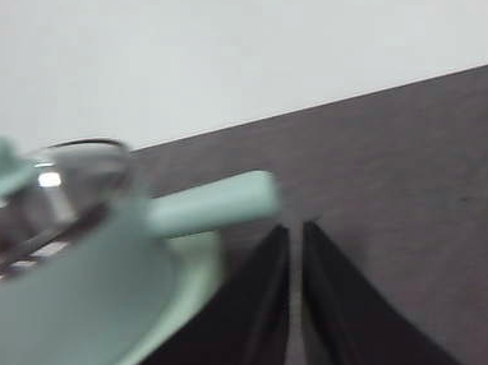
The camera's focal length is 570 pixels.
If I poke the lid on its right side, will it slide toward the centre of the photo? no
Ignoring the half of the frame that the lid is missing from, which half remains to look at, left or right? left
